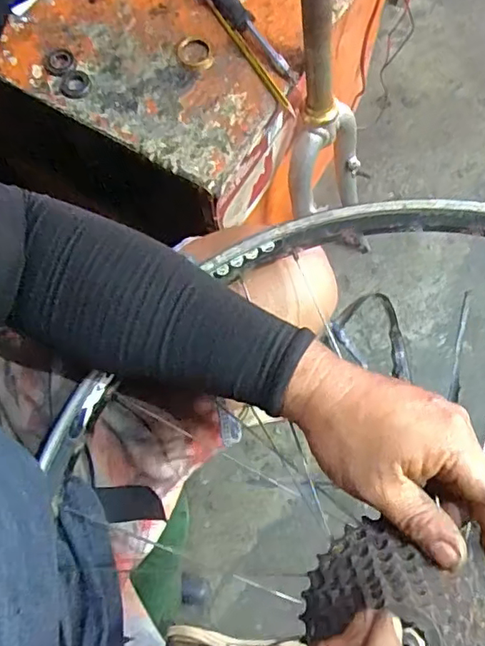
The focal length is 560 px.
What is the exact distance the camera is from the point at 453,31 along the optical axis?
1.153 meters

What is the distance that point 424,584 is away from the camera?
0.312 meters

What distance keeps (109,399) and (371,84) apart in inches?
34.61

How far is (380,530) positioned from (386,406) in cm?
7.8

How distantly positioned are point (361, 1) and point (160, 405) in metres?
0.579

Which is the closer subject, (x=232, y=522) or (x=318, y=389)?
(x=318, y=389)

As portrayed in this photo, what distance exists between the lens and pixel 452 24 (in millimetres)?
1153

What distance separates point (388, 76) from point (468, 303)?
1.608ft

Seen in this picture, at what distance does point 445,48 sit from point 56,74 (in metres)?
0.893

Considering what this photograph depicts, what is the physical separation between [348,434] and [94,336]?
18.7 centimetres

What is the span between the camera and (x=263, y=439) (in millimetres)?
932

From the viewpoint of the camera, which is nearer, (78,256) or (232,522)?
(78,256)

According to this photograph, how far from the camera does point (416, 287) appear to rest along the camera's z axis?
1002 millimetres

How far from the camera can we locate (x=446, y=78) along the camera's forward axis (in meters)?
1.091

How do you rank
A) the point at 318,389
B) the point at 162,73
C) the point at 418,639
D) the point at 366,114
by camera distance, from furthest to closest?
the point at 366,114, the point at 162,73, the point at 318,389, the point at 418,639

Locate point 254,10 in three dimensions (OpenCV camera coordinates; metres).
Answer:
(0.013, -0.336, 0.594)

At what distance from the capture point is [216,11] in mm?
587

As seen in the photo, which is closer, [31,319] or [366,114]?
[31,319]

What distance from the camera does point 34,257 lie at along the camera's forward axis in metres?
0.391

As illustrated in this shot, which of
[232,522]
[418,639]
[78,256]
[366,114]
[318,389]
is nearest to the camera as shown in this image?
[418,639]

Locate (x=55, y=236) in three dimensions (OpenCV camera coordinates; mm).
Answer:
(-124, -58, 385)

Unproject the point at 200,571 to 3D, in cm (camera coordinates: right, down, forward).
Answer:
(-6.5, 39.0, 90.9)

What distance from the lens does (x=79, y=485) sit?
1.561 feet
